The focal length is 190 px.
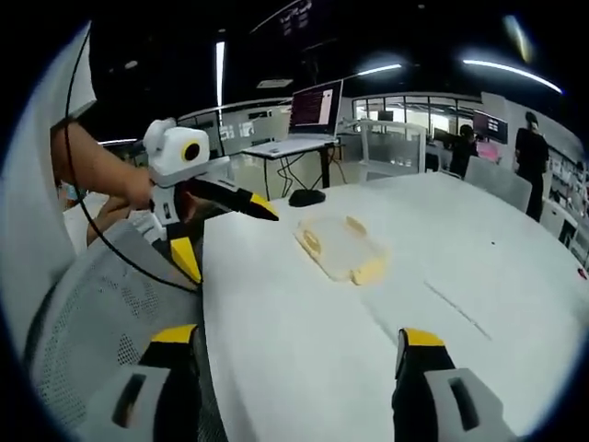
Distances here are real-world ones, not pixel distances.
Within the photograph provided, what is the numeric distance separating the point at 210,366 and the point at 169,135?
272 mm

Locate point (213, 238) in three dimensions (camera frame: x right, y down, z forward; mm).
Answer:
(-189, 6, 418)

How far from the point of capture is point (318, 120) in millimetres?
651

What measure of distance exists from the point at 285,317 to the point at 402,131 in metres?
1.246

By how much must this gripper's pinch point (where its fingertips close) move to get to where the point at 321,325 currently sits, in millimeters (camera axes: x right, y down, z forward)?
(19, 53, 86)

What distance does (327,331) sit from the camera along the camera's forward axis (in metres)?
0.205

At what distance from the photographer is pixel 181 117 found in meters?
4.131

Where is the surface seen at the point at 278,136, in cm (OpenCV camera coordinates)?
(-47.6, -266.7, 472.2)

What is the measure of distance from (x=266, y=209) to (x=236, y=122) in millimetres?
5310

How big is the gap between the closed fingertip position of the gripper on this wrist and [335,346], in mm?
95

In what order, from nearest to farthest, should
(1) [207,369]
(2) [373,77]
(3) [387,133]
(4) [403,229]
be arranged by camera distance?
(1) [207,369]
(4) [403,229]
(3) [387,133]
(2) [373,77]

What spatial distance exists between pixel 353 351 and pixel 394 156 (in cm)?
129.0

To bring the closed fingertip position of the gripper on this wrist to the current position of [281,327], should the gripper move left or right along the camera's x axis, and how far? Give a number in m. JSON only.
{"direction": "left", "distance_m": 0.029}

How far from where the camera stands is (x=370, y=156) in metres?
1.214

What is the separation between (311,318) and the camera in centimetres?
22.4

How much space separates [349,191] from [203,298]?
508 mm

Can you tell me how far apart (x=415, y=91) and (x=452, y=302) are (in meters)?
5.931

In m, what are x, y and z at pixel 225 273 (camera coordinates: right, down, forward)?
(-0.121, 0.065, 0.310)

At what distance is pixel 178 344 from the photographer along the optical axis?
7.2 centimetres

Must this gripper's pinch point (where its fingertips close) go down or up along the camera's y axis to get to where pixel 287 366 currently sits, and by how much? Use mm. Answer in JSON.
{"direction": "down", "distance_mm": 83}

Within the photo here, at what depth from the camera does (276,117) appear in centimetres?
448.1

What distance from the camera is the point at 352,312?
22.3cm

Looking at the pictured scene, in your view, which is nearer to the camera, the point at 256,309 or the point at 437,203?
the point at 256,309

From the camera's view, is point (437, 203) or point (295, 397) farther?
point (437, 203)

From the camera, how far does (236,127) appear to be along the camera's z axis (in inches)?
173.92

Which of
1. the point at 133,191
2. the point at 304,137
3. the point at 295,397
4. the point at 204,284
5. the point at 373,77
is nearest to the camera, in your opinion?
the point at 295,397

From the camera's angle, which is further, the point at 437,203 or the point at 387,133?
the point at 387,133
